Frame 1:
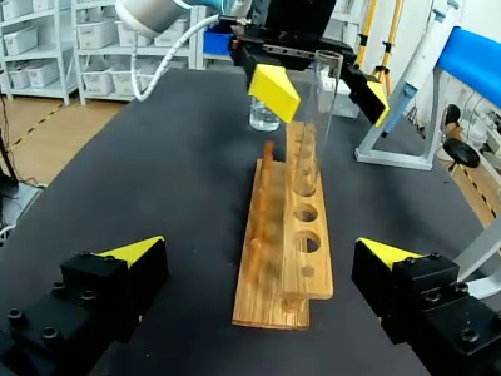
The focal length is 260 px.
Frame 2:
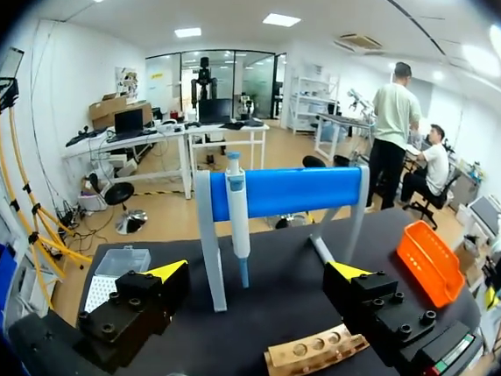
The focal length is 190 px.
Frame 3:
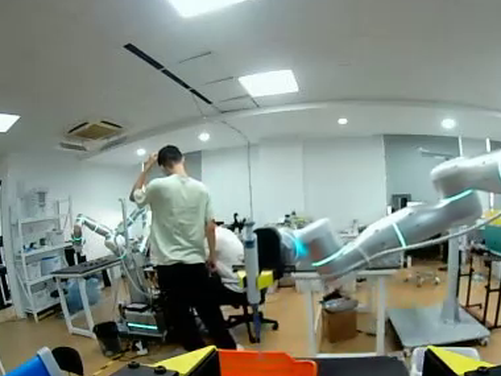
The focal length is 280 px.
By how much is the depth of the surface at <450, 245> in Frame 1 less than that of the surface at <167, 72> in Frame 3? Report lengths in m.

2.323m

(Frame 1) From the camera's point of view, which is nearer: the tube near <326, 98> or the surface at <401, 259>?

The surface at <401, 259>

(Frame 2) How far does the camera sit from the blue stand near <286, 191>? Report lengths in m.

~0.273m

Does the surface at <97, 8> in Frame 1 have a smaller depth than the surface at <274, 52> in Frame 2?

Yes

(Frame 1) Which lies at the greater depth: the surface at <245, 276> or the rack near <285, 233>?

The surface at <245, 276>

